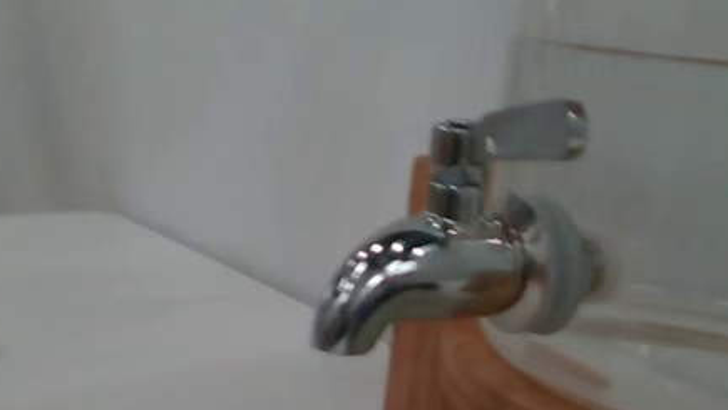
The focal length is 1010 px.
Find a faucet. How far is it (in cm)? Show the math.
Position in the image: (516, 263)
Edges: (439, 122), (462, 315)
Size in the image = √((462 − 439)² + (315 − 122)²) = 194 px
Real size ≈ 4.4 cm
Depth = focal length × real size / size in the image = 1010 × 4.4 / 194 = 22.9 cm
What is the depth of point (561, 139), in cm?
18.4
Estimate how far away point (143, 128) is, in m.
0.748
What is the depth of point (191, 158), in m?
0.700
